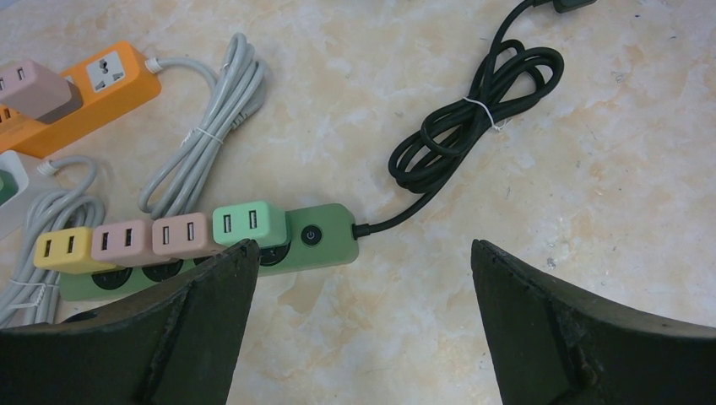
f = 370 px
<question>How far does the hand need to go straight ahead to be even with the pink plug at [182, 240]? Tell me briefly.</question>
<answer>5.6cm.</answer>
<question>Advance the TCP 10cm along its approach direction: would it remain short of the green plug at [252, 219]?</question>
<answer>no</answer>
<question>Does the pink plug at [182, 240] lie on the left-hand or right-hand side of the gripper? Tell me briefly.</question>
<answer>It's left for the pink plug at [182, 240].</answer>
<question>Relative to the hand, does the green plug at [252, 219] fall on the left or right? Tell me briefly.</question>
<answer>Left, judging by the image.</answer>
